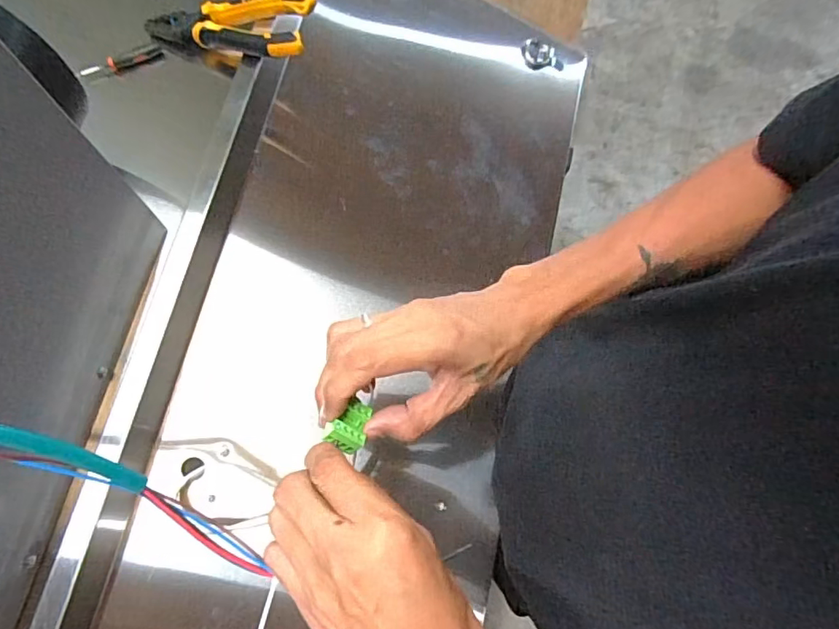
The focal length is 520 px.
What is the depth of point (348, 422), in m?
0.317
